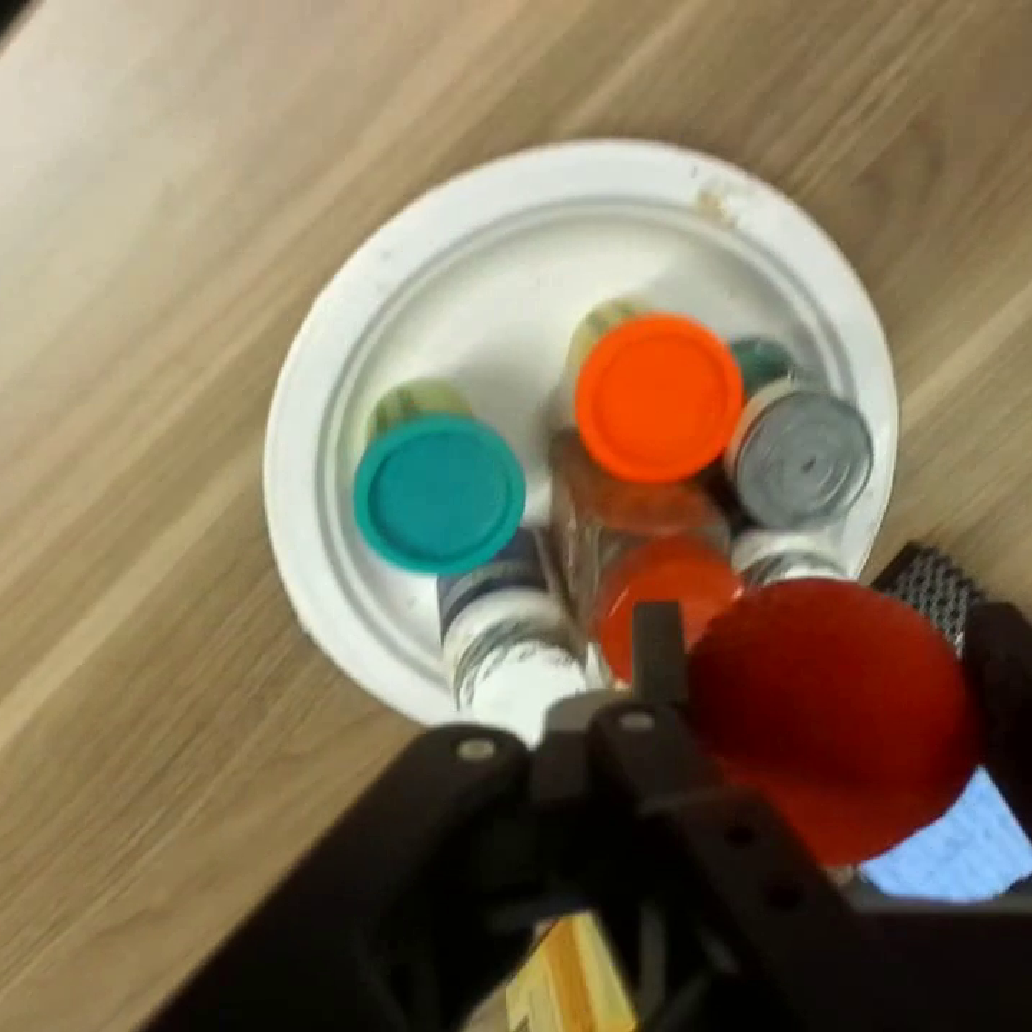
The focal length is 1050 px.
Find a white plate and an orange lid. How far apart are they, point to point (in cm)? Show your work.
White plate: pixel (578, 224), depth ~ 33.3 cm
Orange lid: pixel (661, 396), depth ~ 31.0 cm
Difference in the image plane ~ 6.3 cm
Depth difference = 33.3 - 31.0 = 2.3 cm
Distance = sqrt(difference in the image plane**2 + depth difference**2) = sqrt(6.3**2 + 2.3**2) = 6.7 cm
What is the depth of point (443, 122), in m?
0.321
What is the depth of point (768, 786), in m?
0.150
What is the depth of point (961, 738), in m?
0.154
